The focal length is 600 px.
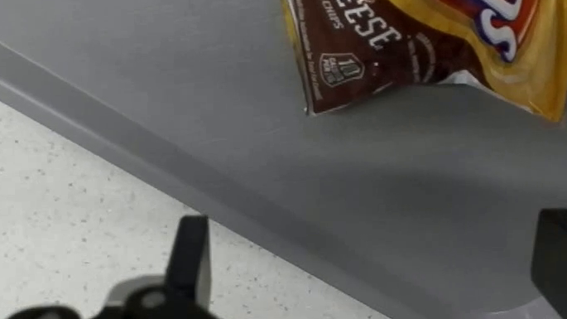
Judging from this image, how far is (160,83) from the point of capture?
30.1cm

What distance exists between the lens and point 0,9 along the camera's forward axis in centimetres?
28.6

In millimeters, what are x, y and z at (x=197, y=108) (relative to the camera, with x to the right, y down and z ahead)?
(-44, -26, 307)

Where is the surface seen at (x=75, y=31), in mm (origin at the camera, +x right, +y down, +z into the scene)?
(-101, -62, 289)

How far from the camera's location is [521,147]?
0.31 m

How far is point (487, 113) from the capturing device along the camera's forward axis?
0.990 feet

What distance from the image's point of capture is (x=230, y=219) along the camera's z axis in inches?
12.73

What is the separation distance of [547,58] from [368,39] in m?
0.07

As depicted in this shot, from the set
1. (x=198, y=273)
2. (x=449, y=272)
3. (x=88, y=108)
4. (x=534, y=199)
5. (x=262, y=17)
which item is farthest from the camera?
(x=449, y=272)

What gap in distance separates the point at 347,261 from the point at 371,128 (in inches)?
3.25

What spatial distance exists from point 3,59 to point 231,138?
0.12m

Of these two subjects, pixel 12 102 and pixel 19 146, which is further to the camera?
pixel 19 146

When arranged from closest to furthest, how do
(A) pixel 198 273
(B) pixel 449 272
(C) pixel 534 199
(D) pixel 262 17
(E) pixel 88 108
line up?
1. (A) pixel 198 273
2. (D) pixel 262 17
3. (E) pixel 88 108
4. (C) pixel 534 199
5. (B) pixel 449 272

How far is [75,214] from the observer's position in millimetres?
348

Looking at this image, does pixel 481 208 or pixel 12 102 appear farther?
pixel 481 208

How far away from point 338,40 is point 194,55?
0.08 m

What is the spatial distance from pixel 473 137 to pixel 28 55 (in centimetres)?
22.6

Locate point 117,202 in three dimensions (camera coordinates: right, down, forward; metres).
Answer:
(-0.095, 0.025, 0.342)

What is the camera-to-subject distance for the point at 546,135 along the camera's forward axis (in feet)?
1.00

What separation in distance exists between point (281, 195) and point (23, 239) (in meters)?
0.16

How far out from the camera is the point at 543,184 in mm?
320

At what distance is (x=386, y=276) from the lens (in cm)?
35.3

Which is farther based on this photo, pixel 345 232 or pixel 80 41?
pixel 345 232
